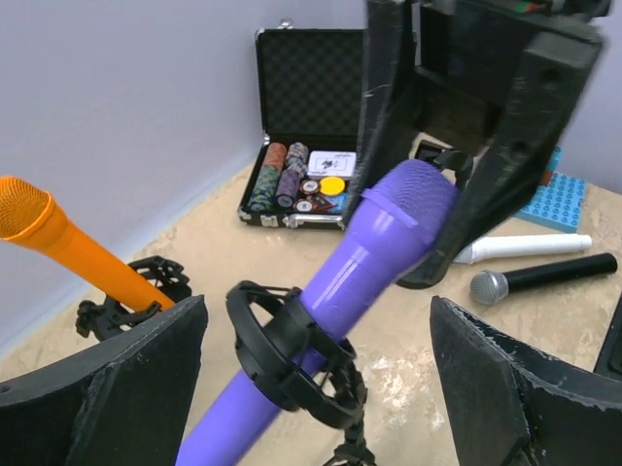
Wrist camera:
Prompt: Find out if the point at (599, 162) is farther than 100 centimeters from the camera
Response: no

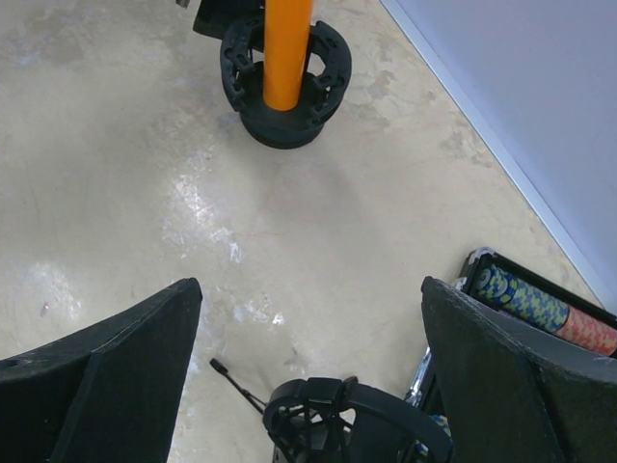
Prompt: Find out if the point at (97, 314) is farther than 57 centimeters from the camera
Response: no

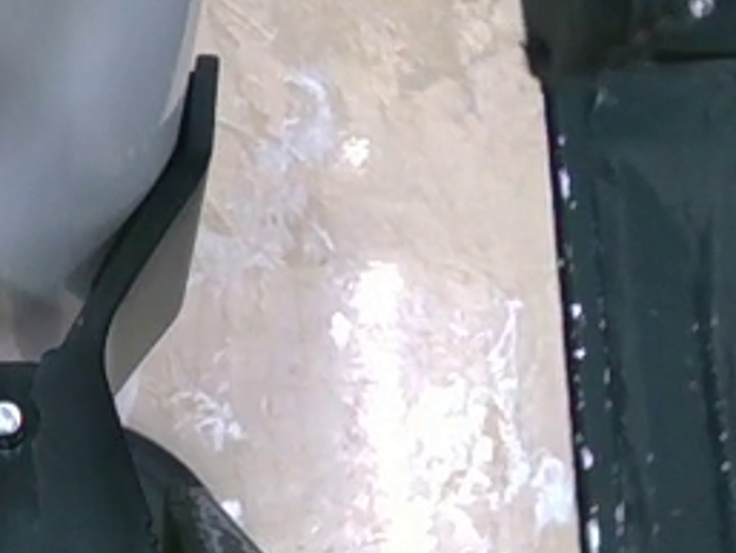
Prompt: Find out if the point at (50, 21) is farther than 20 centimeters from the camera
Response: no

